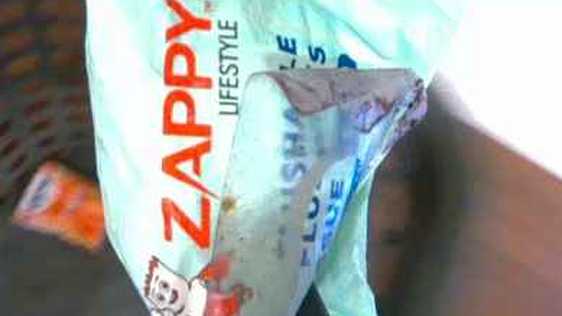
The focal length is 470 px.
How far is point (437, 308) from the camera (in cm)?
45.1
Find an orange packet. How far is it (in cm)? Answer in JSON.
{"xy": [58, 209], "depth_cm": 39.9}
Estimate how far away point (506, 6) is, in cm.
49.2
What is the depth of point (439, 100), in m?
0.59
